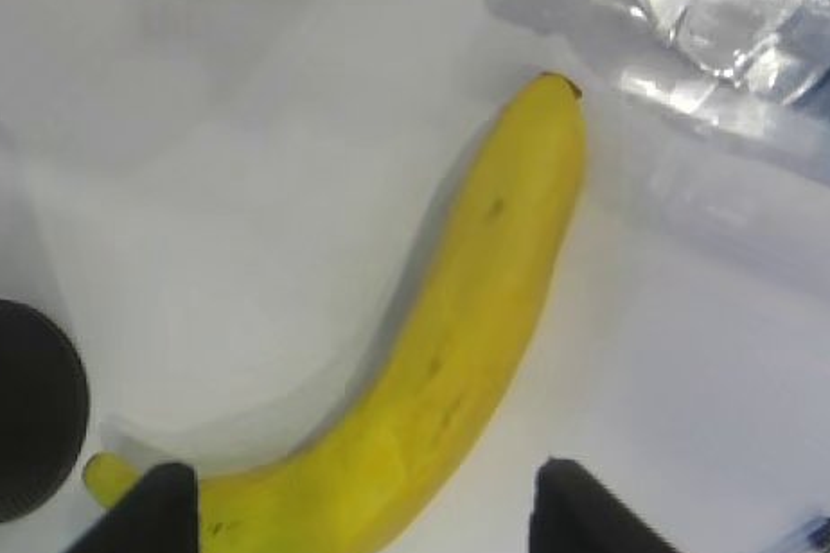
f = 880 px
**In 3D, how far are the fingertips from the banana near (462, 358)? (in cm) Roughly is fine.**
13

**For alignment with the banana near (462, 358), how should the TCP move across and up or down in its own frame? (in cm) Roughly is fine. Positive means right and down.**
3, 3

